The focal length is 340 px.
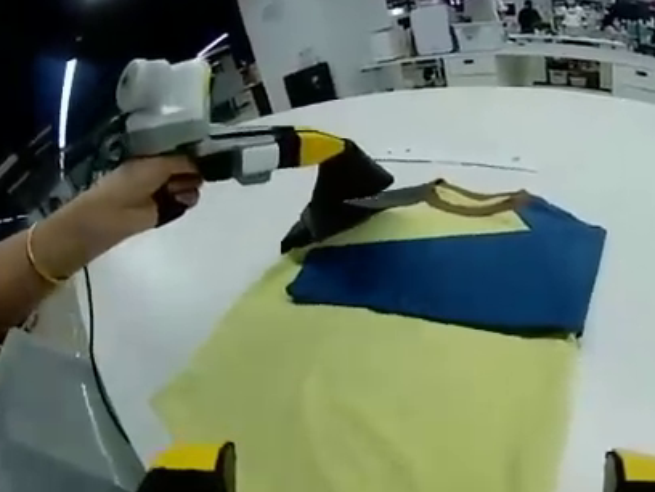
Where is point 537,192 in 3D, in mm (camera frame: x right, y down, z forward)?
(259, -77, 367)

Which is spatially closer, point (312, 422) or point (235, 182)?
point (312, 422)

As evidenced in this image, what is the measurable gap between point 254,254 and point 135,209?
9.64 inches

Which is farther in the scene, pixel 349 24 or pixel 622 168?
pixel 349 24

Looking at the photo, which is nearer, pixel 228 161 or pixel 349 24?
pixel 228 161

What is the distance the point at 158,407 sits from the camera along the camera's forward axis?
30.4 cm

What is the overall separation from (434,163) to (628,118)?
510mm

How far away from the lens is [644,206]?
0.276 metres

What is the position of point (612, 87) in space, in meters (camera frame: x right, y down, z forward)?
(1.626, -1.085, 1.369)

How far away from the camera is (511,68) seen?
78.67 inches

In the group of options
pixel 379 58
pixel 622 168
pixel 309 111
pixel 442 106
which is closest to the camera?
pixel 622 168

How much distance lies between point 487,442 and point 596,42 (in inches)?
207.12

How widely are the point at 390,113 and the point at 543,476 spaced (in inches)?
35.76

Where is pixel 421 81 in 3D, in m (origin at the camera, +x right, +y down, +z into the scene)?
(0.869, -1.751, 3.157)

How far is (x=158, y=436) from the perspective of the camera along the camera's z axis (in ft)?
0.895

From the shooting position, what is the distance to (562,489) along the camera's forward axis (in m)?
0.121

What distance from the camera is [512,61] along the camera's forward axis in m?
2.006

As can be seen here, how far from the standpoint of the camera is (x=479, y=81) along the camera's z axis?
197.2cm

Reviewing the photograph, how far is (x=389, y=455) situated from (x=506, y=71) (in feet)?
8.421

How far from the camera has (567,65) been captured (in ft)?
10.565

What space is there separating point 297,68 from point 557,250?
3107 millimetres

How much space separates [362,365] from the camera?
257 millimetres

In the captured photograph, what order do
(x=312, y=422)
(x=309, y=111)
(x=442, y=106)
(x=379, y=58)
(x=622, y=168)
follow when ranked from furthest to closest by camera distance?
1. (x=379, y=58)
2. (x=309, y=111)
3. (x=442, y=106)
4. (x=622, y=168)
5. (x=312, y=422)
